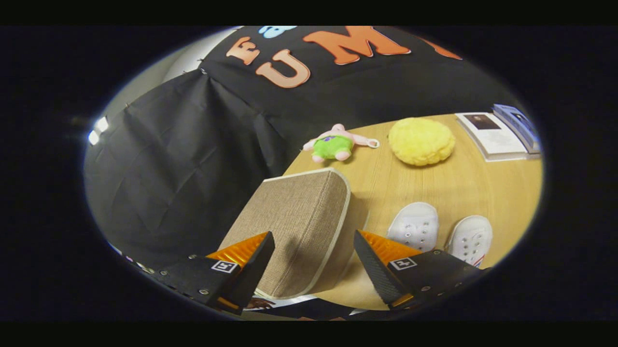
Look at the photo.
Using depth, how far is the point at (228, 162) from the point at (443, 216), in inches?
39.7 in
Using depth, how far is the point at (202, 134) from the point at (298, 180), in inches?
31.6 in
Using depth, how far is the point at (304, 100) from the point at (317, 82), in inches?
5.4 in
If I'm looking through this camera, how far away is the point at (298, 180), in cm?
26.8 cm
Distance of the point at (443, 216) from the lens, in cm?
21.5 cm
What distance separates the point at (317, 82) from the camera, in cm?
57.5 cm
